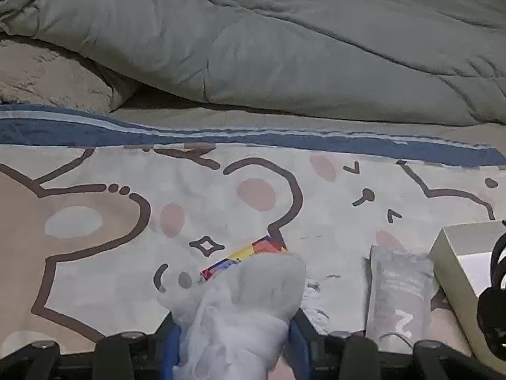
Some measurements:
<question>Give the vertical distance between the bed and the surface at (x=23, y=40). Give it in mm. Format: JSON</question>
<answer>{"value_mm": 111}</answer>
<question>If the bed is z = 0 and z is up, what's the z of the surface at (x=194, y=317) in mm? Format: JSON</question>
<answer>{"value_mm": 217}</answer>
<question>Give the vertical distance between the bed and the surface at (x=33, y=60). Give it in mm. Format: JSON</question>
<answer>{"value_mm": 85}</answer>
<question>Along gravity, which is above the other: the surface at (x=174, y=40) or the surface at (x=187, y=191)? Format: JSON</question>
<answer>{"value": "surface at (x=174, y=40)"}</answer>
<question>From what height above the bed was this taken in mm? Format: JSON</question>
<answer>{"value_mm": 334}</answer>
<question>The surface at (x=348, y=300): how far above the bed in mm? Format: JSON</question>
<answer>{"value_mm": 0}</answer>
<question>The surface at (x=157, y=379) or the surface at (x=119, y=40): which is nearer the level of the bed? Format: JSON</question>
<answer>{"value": "surface at (x=119, y=40)"}</answer>
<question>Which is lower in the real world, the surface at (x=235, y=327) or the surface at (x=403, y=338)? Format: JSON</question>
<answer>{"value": "surface at (x=403, y=338)"}</answer>
